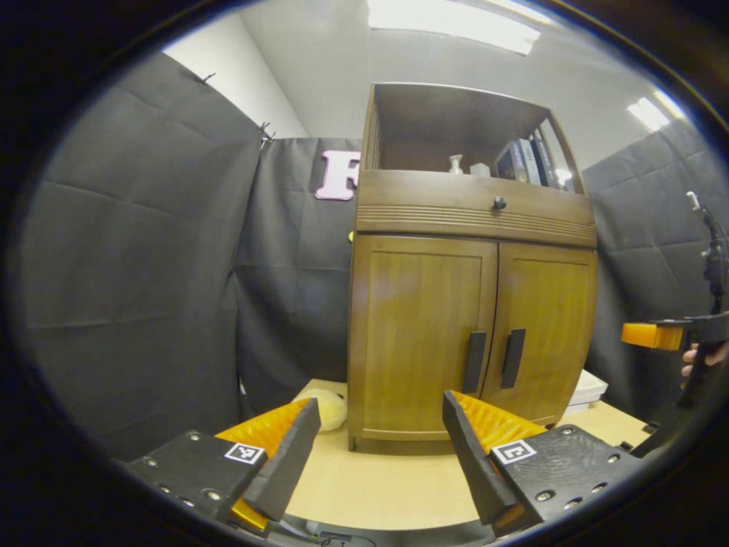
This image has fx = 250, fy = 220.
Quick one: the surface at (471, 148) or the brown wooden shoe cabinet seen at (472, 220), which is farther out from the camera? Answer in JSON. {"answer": "surface at (471, 148)"}
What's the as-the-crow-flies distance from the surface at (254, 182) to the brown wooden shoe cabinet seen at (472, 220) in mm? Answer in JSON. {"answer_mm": 1095}
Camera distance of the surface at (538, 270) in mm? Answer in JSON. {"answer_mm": 361}
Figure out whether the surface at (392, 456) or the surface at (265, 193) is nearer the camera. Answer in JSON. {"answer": "surface at (392, 456)"}
